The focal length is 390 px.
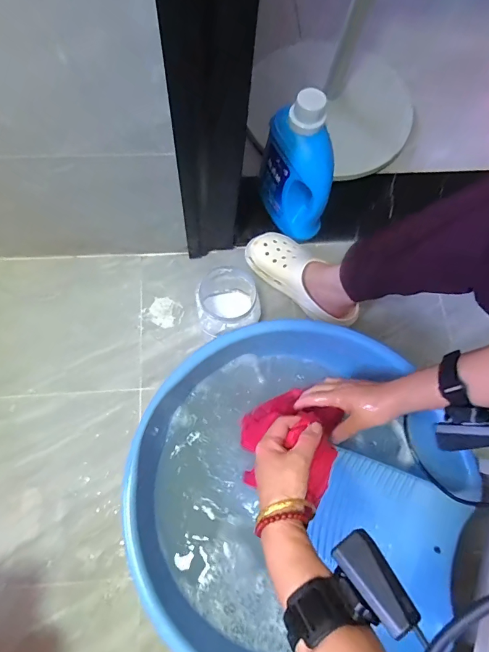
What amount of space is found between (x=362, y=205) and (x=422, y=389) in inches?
20.95

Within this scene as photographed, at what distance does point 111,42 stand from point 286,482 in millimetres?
463

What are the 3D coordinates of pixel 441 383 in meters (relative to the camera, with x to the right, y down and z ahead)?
(0.214, 0.062, 0.434)

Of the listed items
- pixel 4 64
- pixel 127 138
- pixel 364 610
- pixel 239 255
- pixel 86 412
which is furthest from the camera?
pixel 239 255

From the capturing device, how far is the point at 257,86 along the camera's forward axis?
1074mm

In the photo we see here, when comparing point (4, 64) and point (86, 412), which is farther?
point (86, 412)

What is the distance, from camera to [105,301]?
0.744m

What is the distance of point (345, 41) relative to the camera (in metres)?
0.960

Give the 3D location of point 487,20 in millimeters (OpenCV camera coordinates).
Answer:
(673, -850, 1101)

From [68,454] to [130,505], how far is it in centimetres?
22.8

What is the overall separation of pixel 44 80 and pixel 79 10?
9.4 cm

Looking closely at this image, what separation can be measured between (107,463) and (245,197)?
61.3cm

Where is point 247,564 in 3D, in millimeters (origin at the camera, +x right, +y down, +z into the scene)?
(3, 339, 556)

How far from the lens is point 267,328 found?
58.9 centimetres

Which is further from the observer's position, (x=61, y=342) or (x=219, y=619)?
(x=61, y=342)

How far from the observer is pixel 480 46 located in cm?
113.3

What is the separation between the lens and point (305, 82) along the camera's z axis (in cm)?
107.0

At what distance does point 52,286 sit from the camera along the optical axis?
2.466 feet

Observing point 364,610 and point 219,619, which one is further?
point 219,619

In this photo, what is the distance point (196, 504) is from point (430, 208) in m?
0.526

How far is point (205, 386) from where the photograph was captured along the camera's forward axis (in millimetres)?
630

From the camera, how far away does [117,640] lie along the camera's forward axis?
0.589 meters

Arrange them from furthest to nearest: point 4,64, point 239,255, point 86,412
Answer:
point 239,255
point 86,412
point 4,64
